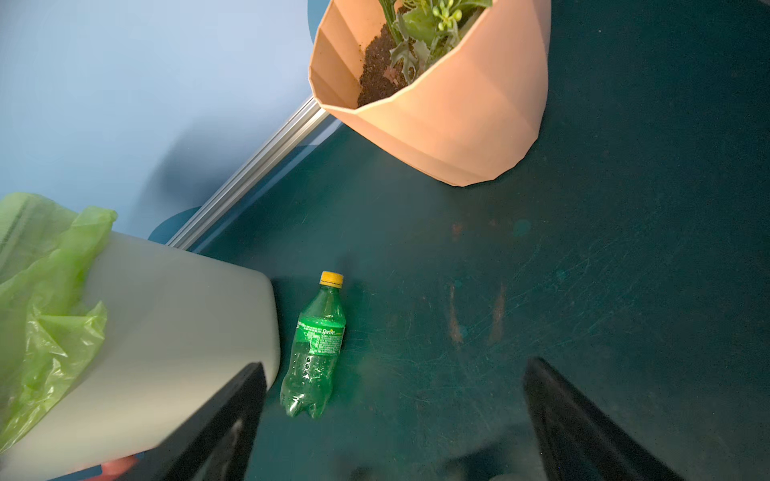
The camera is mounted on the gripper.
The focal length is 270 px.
the flower pot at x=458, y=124 from gripper fingertips ... 7 inches
sideways and up-down end effector shift to the green bottle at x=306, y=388 ... left by 4 inches and down by 9 inches
the green bottle offset from the jaw tips along pointing direction ... 5 inches
